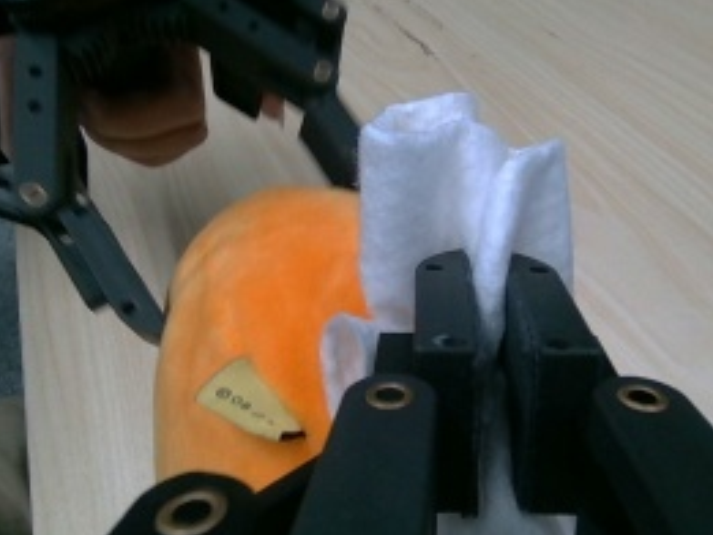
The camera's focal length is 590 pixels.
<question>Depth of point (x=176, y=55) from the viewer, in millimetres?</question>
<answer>206mm</answer>
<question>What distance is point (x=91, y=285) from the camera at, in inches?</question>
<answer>5.9in</answer>
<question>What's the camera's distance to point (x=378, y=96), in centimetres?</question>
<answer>36.2cm</answer>
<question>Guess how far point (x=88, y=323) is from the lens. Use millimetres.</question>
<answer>274mm</answer>
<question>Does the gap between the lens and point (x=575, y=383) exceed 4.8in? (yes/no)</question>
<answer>No</answer>
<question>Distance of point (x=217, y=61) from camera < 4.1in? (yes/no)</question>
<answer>No</answer>
